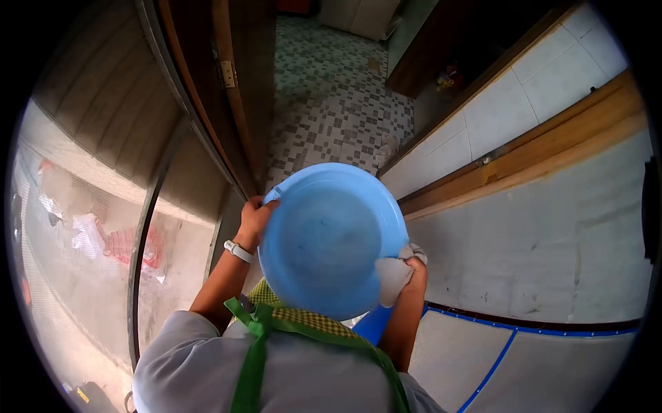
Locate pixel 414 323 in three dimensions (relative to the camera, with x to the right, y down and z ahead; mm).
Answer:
(165, 237, 375)

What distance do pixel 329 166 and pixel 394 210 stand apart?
0.678 feet

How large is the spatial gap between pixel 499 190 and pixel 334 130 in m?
1.321

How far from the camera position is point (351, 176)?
542mm

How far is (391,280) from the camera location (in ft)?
1.493

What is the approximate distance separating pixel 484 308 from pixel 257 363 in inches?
22.04

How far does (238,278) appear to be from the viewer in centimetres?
35.0

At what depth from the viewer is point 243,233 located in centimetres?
35.8

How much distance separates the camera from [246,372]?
148 mm

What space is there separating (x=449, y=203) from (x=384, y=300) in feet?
1.363

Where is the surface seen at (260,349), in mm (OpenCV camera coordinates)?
(-84, 156, 188)

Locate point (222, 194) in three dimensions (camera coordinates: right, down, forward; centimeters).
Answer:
(-44.1, -6.0, 74.7)

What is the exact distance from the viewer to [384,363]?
0.237 metres

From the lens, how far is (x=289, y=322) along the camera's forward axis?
0.854ft

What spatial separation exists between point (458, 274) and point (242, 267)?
620 mm

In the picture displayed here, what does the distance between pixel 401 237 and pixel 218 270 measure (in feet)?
1.428

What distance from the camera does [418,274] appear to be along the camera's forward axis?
0.438 meters

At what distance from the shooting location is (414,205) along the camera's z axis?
0.872 metres
